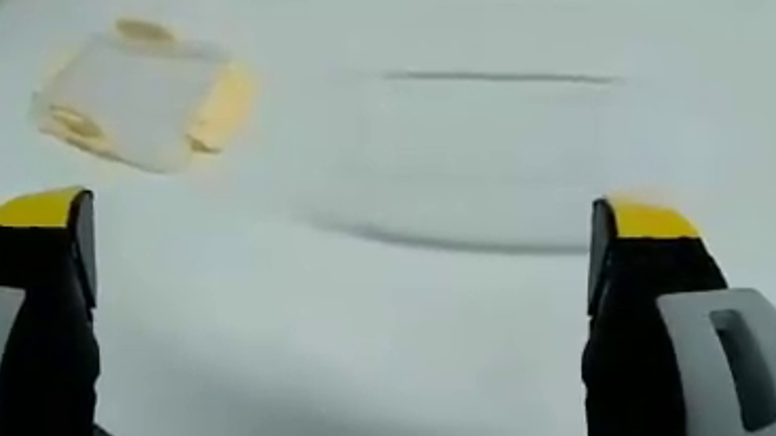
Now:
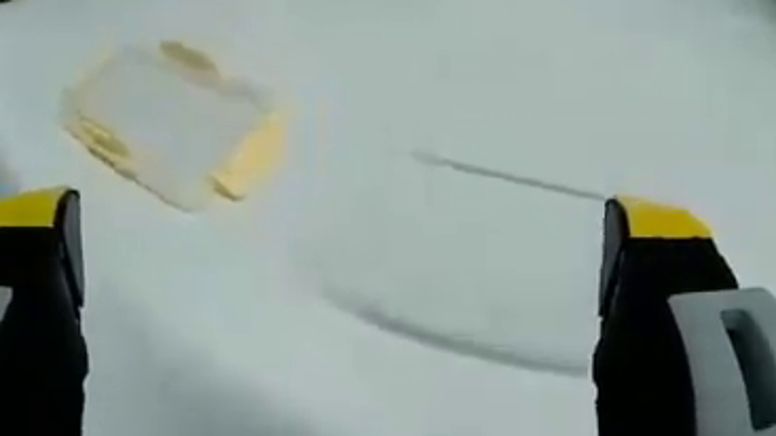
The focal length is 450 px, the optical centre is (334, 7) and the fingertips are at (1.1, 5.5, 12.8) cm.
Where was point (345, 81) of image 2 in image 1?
[299, 23]
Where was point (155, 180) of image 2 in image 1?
[133, 153]
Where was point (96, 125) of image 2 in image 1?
[70, 112]
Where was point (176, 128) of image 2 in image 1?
[145, 100]
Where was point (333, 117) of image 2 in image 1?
[293, 57]
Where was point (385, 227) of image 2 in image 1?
[361, 146]
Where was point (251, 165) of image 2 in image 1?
[223, 118]
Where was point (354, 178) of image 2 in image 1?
[323, 108]
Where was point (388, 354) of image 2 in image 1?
[382, 267]
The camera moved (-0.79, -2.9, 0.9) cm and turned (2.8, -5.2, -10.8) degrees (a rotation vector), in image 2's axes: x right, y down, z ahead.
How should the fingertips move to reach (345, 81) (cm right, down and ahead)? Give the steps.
Same point in image 1: (299, 23)
Lens distortion: small
Corrected for the turn = (299, 23) rotated by (-2.8, 5.2, 10.8) degrees = (335, 42)
Parallax in y = 42 − 81 = -39 px
Pixels from centre = 42 − 7 = 35 px
Depth = (focal length × move down − pixels from centre × move ahead) ÷ parallax = (450 × (-2.9) − 35 × 0.9) ÷ (-39) = (-1305 − 31.5) ÷ (-39) = -1336.5 ÷ (-39) = 34.3 cm
Right of the camera = (x − centre x) × depth ÷ focal length = (345 − 334) × 34.3 ÷ 450 = 0.8 cm
Down from the camera = (y − centre y) × depth ÷ focal length = (81 − 7) × 34.3 ÷ 450 = 5.6 cm
Offset = (right, down, depth) − fingertips = (0.8, 5.6, 34.3) − (1.1, 5.5, 12.8) = (-0.3, 0.1, 21.5) cm
Between the fingers? no
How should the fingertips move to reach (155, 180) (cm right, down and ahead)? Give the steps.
Same point in image 1: (133, 153)
Lens distortion: too large to triangulate
Estimated depth ≈ 26.4 cm
Right of the camera ≈ -11.8 cm
Down from the camera ≈ 11.5 cm
Offset = (right, down, depth) − fingertips = (-11.8, 11.5, 26.4) − (1.1, 5.5, 12.8) = (-12.9, 6.0, 13.6) cm
Between the fingers? no
